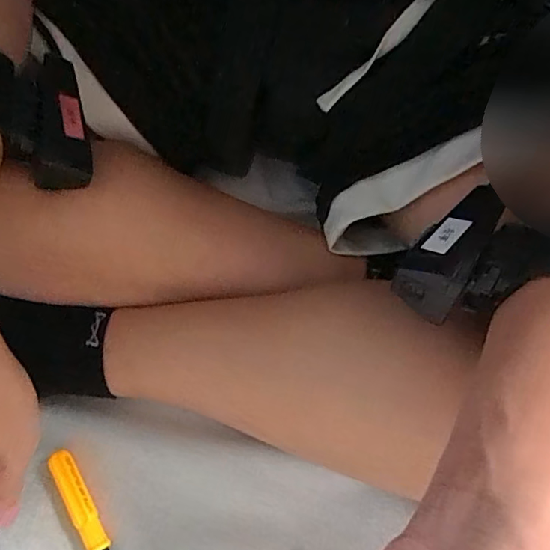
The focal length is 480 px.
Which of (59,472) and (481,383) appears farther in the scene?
(59,472)

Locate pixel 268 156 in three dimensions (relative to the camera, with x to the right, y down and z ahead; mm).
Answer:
(-7, -105, 429)

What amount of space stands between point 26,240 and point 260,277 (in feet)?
0.483

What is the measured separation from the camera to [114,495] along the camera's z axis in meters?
0.301

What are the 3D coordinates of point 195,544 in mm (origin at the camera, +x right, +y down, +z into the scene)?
(-51, 173, 298)

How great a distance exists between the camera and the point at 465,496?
0.485 ft

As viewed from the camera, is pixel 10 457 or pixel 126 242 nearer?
pixel 10 457

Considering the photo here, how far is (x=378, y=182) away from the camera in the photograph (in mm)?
326

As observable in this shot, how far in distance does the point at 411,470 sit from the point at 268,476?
0.103 meters

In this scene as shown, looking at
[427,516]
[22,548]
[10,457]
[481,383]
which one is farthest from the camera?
[22,548]

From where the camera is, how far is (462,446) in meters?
0.169

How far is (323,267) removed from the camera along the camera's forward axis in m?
0.338

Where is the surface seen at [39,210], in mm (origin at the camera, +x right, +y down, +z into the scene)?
(-137, -38, 269)

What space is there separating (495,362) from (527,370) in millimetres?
18

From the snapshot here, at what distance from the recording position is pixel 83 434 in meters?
0.310

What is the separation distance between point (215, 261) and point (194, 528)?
17.5 centimetres

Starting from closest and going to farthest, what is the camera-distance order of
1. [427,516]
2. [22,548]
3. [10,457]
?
[427,516] < [10,457] < [22,548]

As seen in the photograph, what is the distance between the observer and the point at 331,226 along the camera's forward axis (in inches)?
13.40

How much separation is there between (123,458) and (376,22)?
0.381 m

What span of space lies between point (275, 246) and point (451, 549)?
8.87 inches

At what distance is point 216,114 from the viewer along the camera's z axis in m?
0.434

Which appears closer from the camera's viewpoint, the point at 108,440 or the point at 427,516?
the point at 427,516

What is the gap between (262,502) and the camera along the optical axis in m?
0.312
